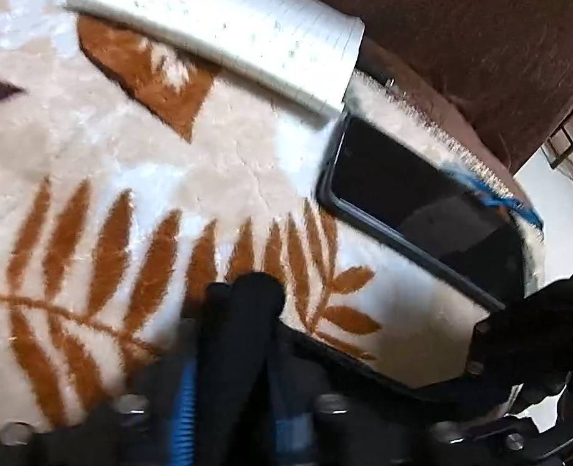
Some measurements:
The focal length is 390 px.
[request] Find which of point <352, 316> and point <155, 418> lies farther from the camera.
[reply] Point <352, 316> is further.
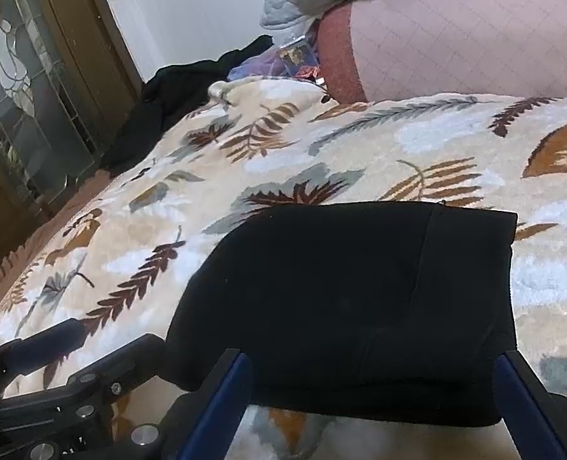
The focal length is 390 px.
[request] Find which of point <41, 223> and point <503, 386> lies farther from the camera.
[reply] Point <41, 223> is further.
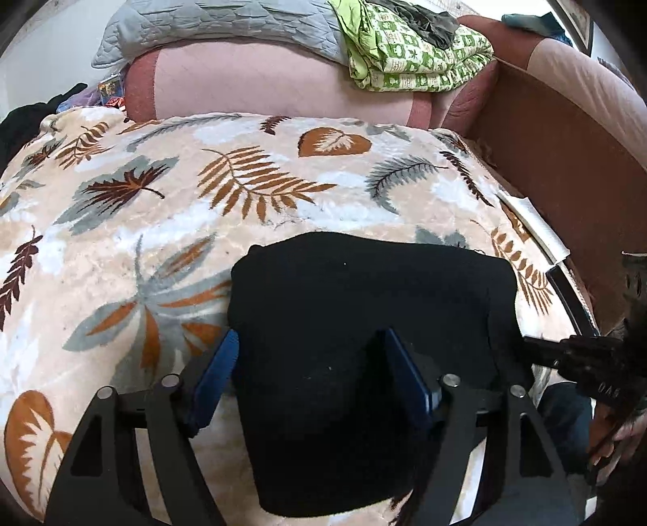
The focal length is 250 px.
[request] Find which of point <485, 312> and point <112, 354> lies farther from the camera.
[reply] Point <485, 312> is further.
